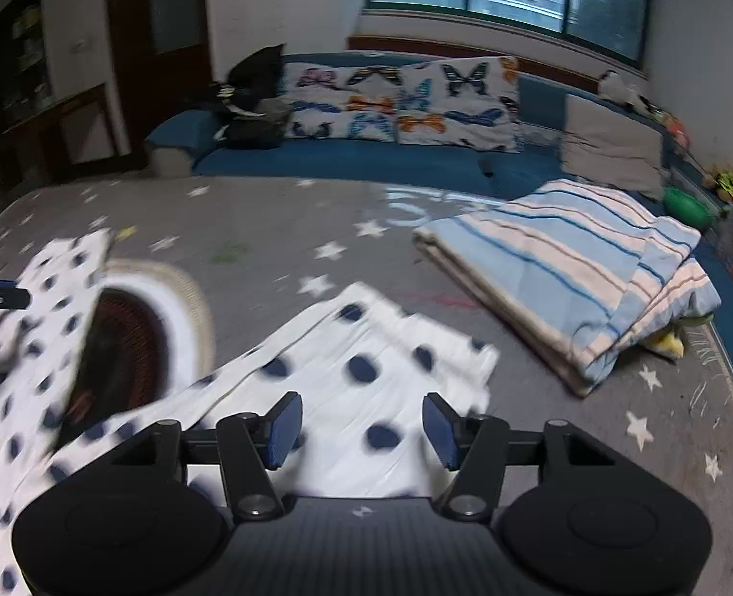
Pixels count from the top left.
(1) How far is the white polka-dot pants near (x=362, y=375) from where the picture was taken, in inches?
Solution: around 8.4 inches
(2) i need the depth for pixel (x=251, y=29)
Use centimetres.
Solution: around 155.2 centimetres
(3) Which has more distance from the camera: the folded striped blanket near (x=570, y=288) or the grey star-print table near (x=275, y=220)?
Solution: the grey star-print table
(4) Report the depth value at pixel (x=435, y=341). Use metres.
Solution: around 0.229 metres
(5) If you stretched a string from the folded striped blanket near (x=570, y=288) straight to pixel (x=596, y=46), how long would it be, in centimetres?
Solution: around 277.4 centimetres
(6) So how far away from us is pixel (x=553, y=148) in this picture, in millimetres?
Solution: around 1551 millimetres
